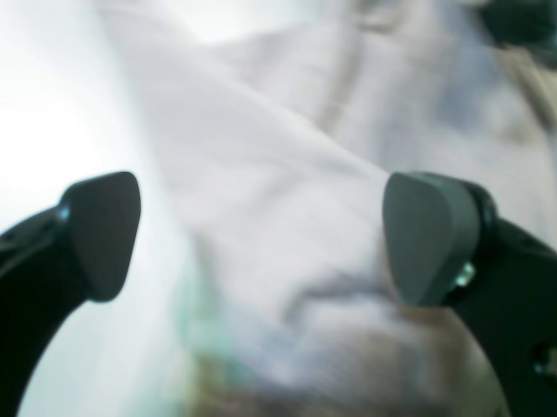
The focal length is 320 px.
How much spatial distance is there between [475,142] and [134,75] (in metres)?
0.25

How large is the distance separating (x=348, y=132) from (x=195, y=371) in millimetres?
172

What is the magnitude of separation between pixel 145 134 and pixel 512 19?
0.30 metres

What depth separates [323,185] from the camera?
196 mm

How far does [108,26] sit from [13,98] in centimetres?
6.3

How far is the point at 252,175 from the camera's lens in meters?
0.18

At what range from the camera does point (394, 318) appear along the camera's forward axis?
19.4cm

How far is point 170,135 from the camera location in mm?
176

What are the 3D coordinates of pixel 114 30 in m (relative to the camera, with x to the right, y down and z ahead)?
(-0.092, -0.100, 0.172)

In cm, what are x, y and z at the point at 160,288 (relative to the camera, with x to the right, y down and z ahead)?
(-6.2, 4.2, 16.2)

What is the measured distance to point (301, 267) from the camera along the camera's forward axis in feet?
0.59

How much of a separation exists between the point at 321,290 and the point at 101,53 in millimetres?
182

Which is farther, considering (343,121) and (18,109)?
(343,121)

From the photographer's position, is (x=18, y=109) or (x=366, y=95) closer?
(x=18, y=109)

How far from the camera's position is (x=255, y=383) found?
17.1 cm

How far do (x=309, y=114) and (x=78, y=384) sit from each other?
196 millimetres

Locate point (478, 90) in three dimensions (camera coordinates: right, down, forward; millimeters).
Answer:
(161, -96, 261)

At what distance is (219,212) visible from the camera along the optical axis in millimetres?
175

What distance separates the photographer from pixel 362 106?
22.2 centimetres

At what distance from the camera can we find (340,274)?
0.19 m
